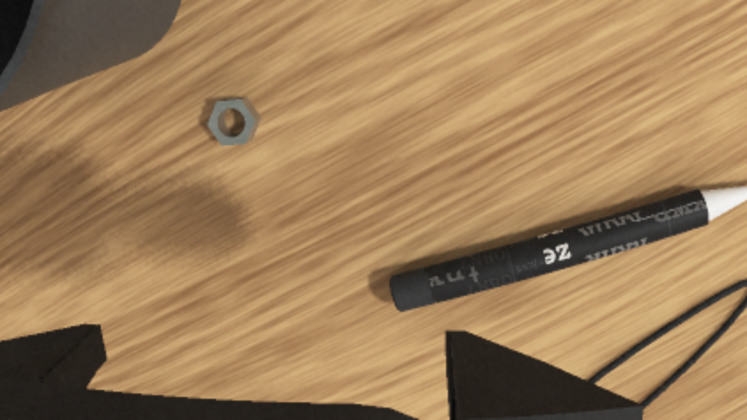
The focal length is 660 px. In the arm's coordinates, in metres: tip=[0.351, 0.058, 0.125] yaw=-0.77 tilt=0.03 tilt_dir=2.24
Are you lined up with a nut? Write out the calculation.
Nut: at (222, 128)
Going straight down, the gripper lands at: (331, 231)
Gap right in the image ~ -0.038 m
Gap up in the image ~ 0.042 m
Image right, in the arm's axes = (cos(yaw), sin(yaw)) = (cos(-0.77), sin(-0.77)) = (0.718, -0.696)
Image up, in the arm's axes = (-sin(yaw), cos(yaw)) = (0.696, 0.718)
Move = gap right * image right + gap up * image up = -0.038 * (0.718, -0.696) + 0.042 * (0.696, 0.718) = (0.002, 0.057) m
New position = tip + move = (0.351, 0.058) + (0.002, 0.057) = (0.353, 0.115) m
Distance to move = sqrt(0.002**2 + 0.057**2) = 0.057 m
Lined up (within 0.02 m)? 0.057 >= 0.02, so no
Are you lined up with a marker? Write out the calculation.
Marker: at (563, 247)
Going straight down, the gripper lands at: (331, 231)
Gap right in the image ~ 0.083 m
Gap up in the image ~ -0.003 m
Image right, in the arm's axes = (cos(yaw), sin(yaw)) = (cos(-0.77), sin(-0.77)) = (0.718, -0.696)
Image up, in the arm's axes = (-sin(yaw), cos(yaw)) = (0.696, 0.718)
Move = gap right * image right + gap up * image up = 0.083 * (0.718, -0.696) + (-0.003) * (0.696, 0.718) = (0.058, -0.060) m
New position = tip + move = (0.351, 0.058) + (0.058, -0.060) = (0.409, -0.002) m
Distance to move = sqrt(0.058**2 + (-0.060)**2) = 0.083 m
Lined up (within 0.02 m)? 0.083 >= 0.02, so no
